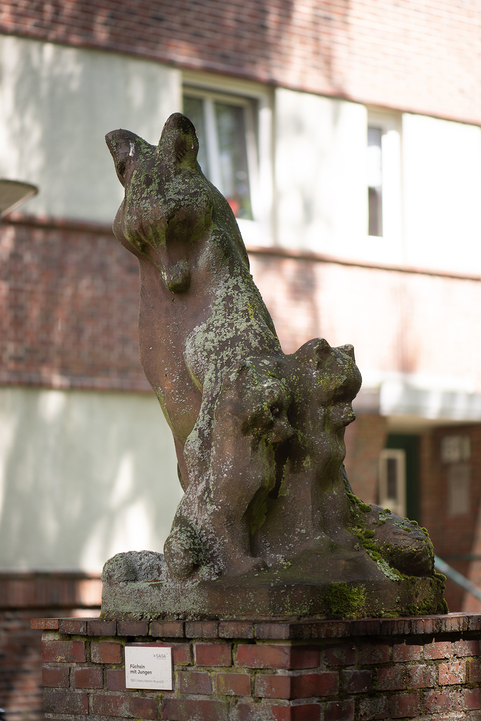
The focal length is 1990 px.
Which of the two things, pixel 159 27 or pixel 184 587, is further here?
pixel 159 27

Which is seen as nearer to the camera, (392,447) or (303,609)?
(303,609)

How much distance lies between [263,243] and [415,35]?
3.71 meters

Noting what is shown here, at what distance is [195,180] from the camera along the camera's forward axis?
8111mm

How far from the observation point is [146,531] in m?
19.6

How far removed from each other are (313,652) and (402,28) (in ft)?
58.5

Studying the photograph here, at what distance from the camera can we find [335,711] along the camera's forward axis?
6624 millimetres

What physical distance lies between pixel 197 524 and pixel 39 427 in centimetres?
1184

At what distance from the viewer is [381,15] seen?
23.5 m

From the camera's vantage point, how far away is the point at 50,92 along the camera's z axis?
64.8 ft

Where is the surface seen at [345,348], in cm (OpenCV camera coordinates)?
(41, -5, 784)

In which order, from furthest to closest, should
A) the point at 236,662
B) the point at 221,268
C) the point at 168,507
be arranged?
the point at 168,507
the point at 221,268
the point at 236,662

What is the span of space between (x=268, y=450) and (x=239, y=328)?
27.6 inches

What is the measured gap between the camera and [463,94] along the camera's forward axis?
79.6ft

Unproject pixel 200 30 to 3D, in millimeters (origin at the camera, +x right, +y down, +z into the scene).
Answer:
(-435, -3554, 21453)

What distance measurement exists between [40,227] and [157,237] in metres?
11.6

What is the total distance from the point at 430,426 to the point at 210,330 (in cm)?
1877

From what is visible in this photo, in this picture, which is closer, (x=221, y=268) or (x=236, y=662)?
(x=236, y=662)

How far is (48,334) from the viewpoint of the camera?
19.3 metres

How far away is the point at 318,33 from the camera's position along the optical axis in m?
22.7

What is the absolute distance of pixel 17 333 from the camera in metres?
19.0

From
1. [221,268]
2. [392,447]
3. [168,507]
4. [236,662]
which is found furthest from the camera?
[392,447]

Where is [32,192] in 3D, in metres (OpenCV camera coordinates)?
(-1.44, -1.17, 13.78)
